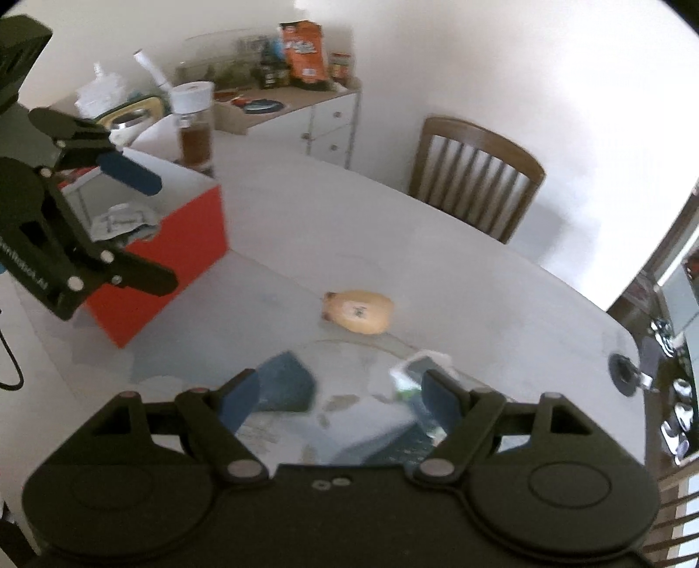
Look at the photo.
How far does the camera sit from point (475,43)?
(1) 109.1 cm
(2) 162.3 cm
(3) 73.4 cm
3
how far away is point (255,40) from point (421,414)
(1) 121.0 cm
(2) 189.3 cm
1
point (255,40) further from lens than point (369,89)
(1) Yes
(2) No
2
